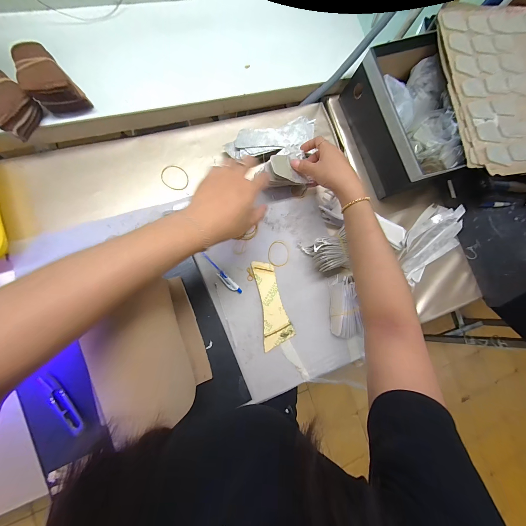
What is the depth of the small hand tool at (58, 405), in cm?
34.9
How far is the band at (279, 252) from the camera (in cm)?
45.8
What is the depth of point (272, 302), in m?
0.436
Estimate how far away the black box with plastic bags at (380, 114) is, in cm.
47.3
